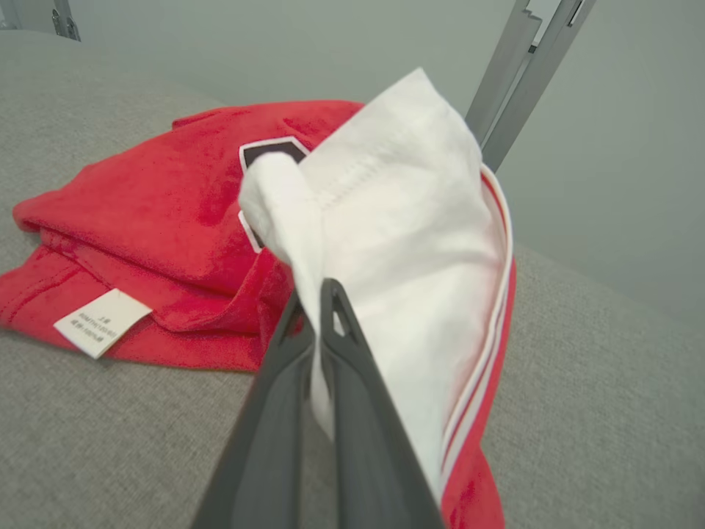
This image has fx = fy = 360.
Q: Give me the depth of the surface at [77, 85]. (Unit: cm) A rough figure will do. Digits only.
A: 32
Q: What's the depth of the surface at [299, 95] in this frame, in cm? A rough figure will do. Digits only.
A: 62
Q: I want to know how far the surface at [604, 403] is from the camera. (Unit: cm) A rough figure will do. Digits only.
A: 21
Q: How far do you reckon the surface at [604, 403] is from the surface at [299, 95], in cm? A rough figure will do. Digits only.
A: 60
Q: What's the camera depth reading for the surface at [695, 66], in cm? A rough figure will do. Digits only.
A: 40
Q: how far away is the surface at [87, 162] from the camera in this shot
(Unit: cm) A rough figure will do. Digits only.
A: 24
Q: Report the point-to-point distance between the surface at [695, 66] and the surface at [87, 162]. (Unit: cm) A rough figure will do. Digits only.
A: 59
Q: The surface at [131, 375] and the surface at [170, 152]: which one is nearer to the camera?
A: surface at [131, 375]
